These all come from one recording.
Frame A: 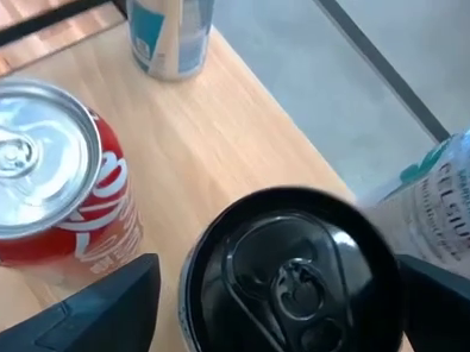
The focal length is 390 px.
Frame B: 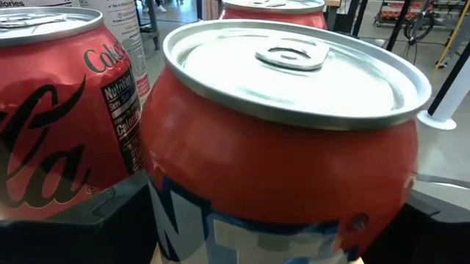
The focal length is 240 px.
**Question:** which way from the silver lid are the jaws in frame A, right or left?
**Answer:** right

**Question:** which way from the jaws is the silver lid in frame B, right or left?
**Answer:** right

